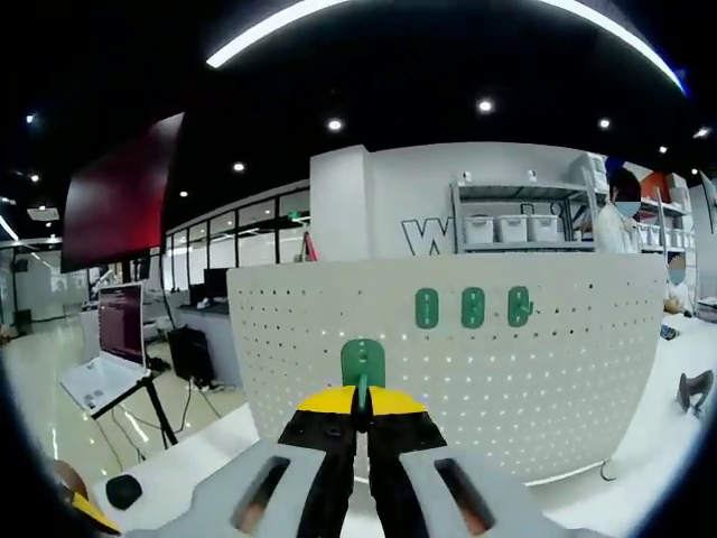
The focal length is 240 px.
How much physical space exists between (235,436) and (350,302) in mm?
441

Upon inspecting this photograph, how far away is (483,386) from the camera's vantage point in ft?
0.749

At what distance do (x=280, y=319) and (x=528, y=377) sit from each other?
1.094 feet

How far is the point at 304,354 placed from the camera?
30.9cm

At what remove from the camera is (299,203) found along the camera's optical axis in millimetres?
3567

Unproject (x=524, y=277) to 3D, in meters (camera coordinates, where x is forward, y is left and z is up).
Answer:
(0.208, -0.172, 0.000)

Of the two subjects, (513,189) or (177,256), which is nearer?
(513,189)

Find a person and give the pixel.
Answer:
[616, 213]

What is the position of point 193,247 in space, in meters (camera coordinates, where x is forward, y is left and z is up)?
(4.646, 4.091, 0.723)

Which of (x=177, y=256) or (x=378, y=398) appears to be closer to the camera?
(x=378, y=398)

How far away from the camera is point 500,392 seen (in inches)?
8.69

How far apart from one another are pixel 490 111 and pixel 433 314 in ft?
10.111

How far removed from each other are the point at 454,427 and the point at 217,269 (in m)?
2.877

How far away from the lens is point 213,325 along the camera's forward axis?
1929 millimetres

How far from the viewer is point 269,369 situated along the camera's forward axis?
0.337 metres

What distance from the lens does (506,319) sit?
0.217m

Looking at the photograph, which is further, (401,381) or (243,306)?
(243,306)

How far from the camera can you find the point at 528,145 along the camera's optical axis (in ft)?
6.726

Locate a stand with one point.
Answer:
(106, 376)
